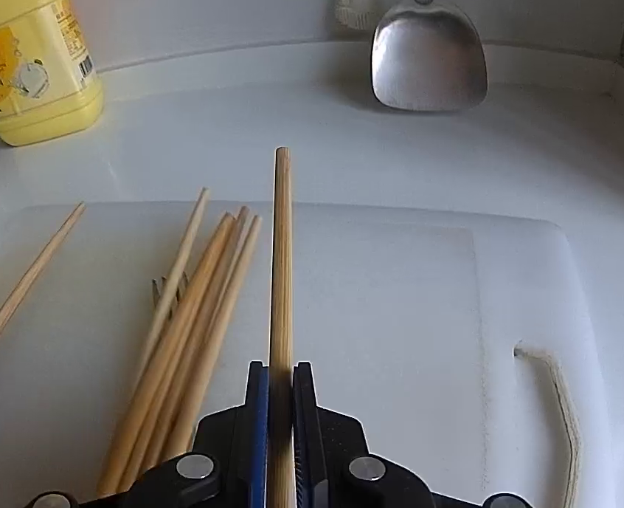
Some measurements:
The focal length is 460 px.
<question>Depth of point <426, 163> from the viewer in cm? Just the number.</question>
<answer>30.8</answer>
<question>Can you tell how far point <610, 244> is from the camera in cm? Just the number.</question>
<answer>24.1</answer>
<question>Range to point <130, 317> in cm? Just the number.</question>
<answer>22.2</answer>
<question>From this vantage point, how far off is point <619, 300> in cm? Just the number.</question>
<answer>21.1</answer>
<question>Estimate depth: point <43, 425>. Report lengths in cm. Just the number.</question>
<answer>17.8</answer>
<question>distance camera point <381, 497>
Report lengths in cm. Just the number.</question>
<answer>6.6</answer>
<question>Is point <52, 485> less than 10 centimeters out from the lens? Write 1 for yes and 0 for no.</question>
<answer>0</answer>
